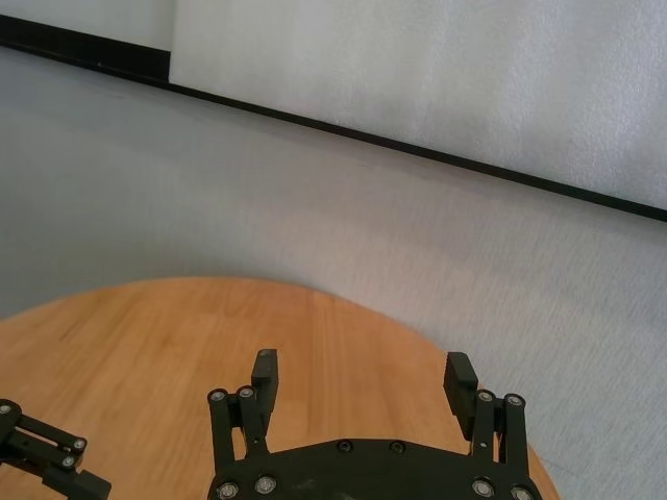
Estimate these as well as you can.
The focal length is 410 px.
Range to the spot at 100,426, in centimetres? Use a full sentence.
Looking through the camera, the spot at 100,426 is about 34.8 centimetres away.

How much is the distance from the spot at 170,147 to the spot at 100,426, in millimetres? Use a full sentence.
In the real scene, the spot at 170,147 and the spot at 100,426 are separated by 489 millimetres, point to point.

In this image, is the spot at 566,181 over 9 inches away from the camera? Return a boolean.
true

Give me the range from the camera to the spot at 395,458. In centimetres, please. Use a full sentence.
From the viewpoint of this photo, the spot at 395,458 is 10.3 centimetres away.

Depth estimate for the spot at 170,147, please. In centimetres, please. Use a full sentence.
The depth of the spot at 170,147 is 70.1 centimetres.

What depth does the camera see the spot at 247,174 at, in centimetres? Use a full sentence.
The z-distance from the camera to the spot at 247,174 is 64.8 centimetres.

